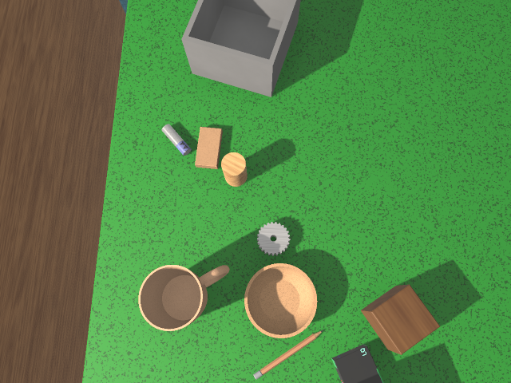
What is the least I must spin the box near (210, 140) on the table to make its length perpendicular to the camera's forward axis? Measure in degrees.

Around 84°.

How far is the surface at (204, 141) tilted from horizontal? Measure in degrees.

Around 0°.

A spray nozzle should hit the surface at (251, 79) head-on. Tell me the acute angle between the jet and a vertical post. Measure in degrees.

Around 90°.

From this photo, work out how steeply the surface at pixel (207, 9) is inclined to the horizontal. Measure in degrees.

Around 90°.

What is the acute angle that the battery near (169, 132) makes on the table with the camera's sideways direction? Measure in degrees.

Around 49°.

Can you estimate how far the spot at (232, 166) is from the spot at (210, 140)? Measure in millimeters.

Around 74 mm.

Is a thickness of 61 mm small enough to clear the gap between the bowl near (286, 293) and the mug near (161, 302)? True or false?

False.

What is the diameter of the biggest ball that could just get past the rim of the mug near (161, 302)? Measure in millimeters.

Around 67 mm.

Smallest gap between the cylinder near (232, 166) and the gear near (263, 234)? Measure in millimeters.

Around 66 mm.

